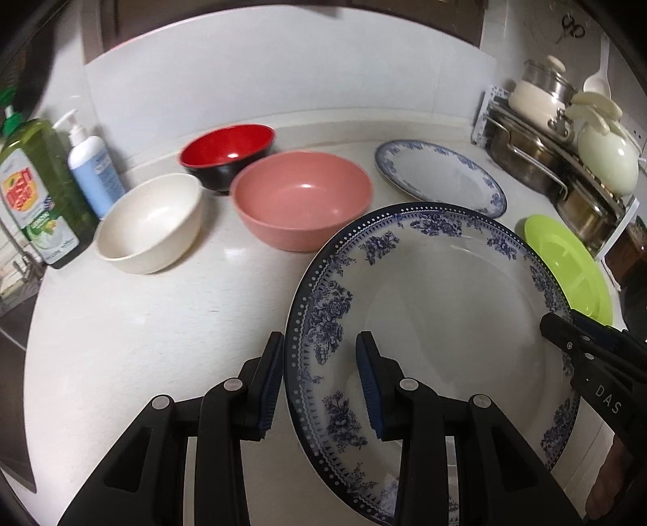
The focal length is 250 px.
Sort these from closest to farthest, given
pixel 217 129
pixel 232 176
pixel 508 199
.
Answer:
1. pixel 232 176
2. pixel 217 129
3. pixel 508 199

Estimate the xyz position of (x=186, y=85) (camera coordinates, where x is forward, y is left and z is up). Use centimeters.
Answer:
(22.6, 18.2, 25.6)

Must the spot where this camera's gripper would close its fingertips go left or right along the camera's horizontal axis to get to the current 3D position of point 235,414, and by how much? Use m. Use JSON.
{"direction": "left", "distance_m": 0.027}

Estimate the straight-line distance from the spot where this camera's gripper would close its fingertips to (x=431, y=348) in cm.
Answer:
7.1

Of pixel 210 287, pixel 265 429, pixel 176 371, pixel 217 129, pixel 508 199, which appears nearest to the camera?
pixel 265 429

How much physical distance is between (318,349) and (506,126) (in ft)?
1.801

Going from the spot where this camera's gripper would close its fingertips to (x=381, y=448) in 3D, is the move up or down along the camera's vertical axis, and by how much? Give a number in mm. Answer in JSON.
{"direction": "down", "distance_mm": 47}

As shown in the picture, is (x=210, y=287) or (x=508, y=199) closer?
(x=210, y=287)

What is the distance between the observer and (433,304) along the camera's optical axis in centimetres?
15.3

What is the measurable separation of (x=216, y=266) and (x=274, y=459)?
0.172m

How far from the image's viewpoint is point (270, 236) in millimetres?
190

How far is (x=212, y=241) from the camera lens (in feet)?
0.784

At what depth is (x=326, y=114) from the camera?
336 mm

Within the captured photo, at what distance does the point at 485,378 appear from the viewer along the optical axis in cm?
12.7

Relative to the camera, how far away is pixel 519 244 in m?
0.155

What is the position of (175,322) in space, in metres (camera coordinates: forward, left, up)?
(0.184, 0.124, -0.040)

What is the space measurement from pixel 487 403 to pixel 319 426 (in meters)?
0.070

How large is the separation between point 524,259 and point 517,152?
31.9cm

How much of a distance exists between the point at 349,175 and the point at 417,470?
0.799ft

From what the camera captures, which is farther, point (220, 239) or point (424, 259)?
point (220, 239)

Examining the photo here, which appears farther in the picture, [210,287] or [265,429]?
[210,287]

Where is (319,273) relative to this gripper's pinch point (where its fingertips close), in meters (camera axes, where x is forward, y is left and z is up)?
(0.005, 0.000, 0.036)

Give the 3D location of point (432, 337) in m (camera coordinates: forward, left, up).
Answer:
(0.143, -0.071, -0.040)

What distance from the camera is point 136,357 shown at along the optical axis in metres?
0.161

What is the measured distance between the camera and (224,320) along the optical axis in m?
0.188

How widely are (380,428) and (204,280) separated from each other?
0.196 m

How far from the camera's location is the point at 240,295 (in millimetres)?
202
